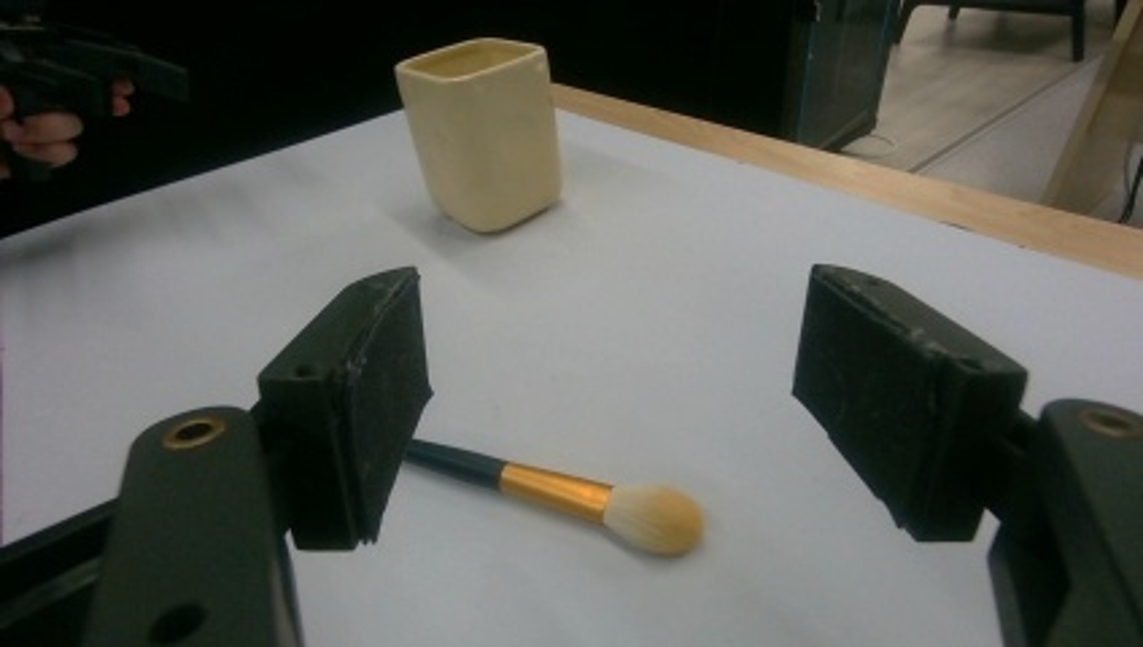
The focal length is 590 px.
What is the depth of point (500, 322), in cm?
33.9
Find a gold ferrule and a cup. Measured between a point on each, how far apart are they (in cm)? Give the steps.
Gold ferrule: at (572, 494), depth: about 22.8 cm
Cup: at (473, 87), depth: about 35.2 cm
Offset in the image plane: about 21.7 cm
Depth offset = 35.2 - 22.8 = 12.4 cm
Total distance = sqrt(offset in the image plane^2 + depth offset^2) = sqrt(21.7^2 + 12.4^2) = 25.0 cm
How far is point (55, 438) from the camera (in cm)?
30.3
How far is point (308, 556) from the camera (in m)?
0.230
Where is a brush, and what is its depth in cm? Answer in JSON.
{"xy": [648, 513], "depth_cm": 21.3}
